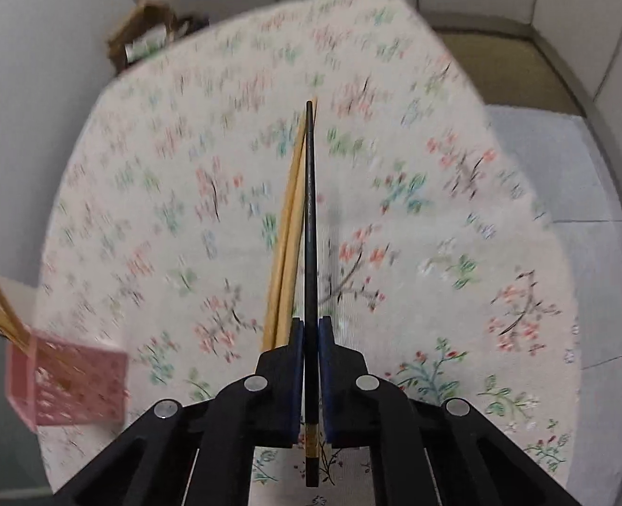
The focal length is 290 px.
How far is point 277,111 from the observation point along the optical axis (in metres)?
0.25

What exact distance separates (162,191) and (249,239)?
0.12 meters

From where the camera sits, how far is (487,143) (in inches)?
7.27

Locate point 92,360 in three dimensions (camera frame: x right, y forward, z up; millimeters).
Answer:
(-178, 173, -86)

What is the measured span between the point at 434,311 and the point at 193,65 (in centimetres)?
42.2

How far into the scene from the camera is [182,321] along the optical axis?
0.683ft

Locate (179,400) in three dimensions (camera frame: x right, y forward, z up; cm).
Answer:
(-10.2, 18.7, -11.4)

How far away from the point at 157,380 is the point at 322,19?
1.447 ft

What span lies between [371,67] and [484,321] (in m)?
0.25

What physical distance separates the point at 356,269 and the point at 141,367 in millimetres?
198

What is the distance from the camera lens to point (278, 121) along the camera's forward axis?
24.5 centimetres

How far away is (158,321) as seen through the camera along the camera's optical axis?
214 millimetres

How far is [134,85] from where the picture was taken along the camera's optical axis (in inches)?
14.55

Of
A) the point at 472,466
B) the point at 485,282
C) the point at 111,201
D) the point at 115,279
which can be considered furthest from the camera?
the point at 111,201

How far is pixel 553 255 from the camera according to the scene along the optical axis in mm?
148

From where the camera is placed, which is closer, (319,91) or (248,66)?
(319,91)

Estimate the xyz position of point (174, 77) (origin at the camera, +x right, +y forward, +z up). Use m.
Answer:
(-0.197, 0.330, 0.255)

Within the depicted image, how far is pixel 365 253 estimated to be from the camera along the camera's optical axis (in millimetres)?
187

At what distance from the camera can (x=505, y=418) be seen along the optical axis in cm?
12.5

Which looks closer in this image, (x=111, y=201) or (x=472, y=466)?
(x=472, y=466)

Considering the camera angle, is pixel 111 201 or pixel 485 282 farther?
pixel 111 201

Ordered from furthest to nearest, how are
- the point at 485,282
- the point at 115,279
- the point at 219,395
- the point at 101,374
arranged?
the point at 115,279 → the point at 101,374 → the point at 485,282 → the point at 219,395

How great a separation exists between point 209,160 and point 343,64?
167 millimetres
